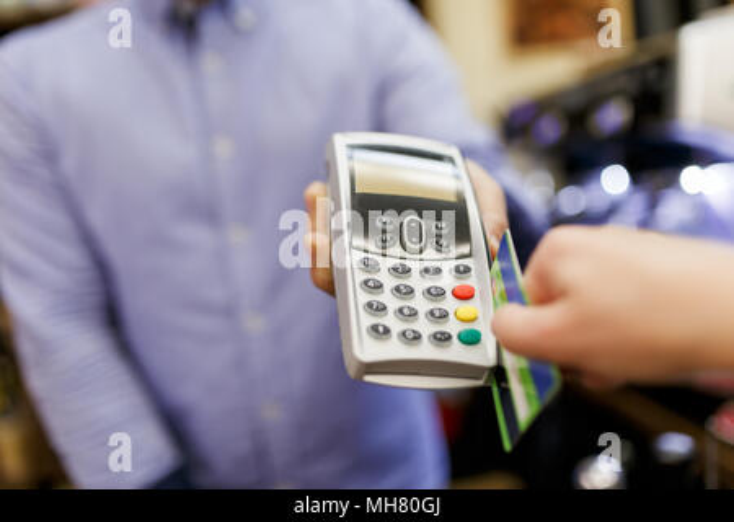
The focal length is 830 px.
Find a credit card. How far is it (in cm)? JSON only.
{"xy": [514, 369], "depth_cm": 34.3}
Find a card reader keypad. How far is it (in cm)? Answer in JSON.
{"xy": [421, 304], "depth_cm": 38.3}
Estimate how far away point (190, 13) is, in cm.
50.8
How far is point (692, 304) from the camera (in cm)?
29.6
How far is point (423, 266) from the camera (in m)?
0.387
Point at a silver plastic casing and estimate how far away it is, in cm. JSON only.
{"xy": [353, 276], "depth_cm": 37.4}
